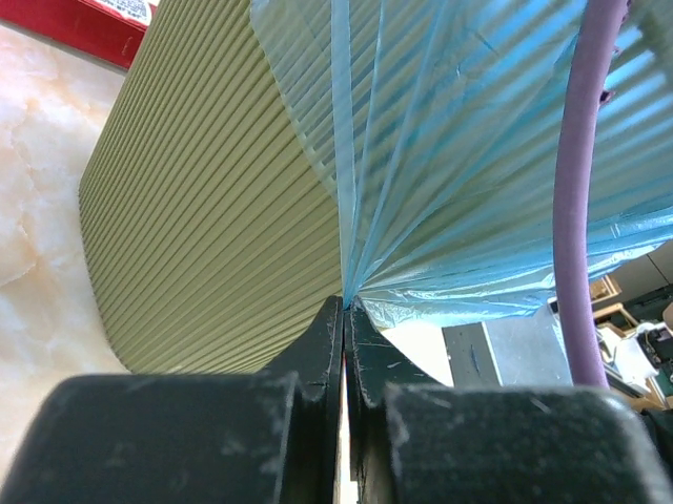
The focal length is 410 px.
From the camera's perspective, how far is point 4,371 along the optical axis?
0.207 meters

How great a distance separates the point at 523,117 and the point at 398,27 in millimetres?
42

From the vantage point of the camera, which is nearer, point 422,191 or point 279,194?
point 422,191

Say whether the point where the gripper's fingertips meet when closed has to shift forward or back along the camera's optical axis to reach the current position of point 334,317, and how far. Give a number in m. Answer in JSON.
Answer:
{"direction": "back", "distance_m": 0.031}

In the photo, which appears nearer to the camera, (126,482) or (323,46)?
(126,482)

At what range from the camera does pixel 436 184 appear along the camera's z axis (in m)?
0.115

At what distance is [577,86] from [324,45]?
0.073m

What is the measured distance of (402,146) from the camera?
117 millimetres

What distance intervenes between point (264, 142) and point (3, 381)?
18.5 centimetres

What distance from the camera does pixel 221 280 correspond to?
18.0 cm

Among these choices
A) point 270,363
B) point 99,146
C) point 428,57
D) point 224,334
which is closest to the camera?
point 270,363

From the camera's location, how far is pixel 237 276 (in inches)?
6.85

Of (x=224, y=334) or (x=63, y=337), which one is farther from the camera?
(x=63, y=337)

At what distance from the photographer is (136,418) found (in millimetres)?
32

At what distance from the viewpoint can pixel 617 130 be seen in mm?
101

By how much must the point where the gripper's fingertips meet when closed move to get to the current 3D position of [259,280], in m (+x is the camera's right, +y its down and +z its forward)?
(-0.035, -0.008, 0.018)

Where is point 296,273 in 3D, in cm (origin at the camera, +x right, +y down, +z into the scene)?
(-1.7, 0.8, 15.6)

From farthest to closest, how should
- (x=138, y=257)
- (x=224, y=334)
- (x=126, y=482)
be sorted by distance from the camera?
(x=138, y=257), (x=224, y=334), (x=126, y=482)

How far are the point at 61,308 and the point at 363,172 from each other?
21.6 cm

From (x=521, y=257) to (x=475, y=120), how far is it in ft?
0.134

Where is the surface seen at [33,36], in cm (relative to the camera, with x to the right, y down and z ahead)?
(-24.4, -17.1, 32.2)

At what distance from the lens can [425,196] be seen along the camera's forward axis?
11.6 centimetres

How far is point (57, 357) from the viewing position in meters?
0.226

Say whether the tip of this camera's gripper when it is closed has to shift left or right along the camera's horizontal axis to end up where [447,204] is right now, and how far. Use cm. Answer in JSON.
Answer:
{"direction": "right", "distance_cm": 2.9}

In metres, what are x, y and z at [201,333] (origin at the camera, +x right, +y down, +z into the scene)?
(-0.068, 0.039, 0.198)

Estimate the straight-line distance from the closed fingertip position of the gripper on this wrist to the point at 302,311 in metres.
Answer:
0.020

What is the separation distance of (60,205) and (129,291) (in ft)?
0.315
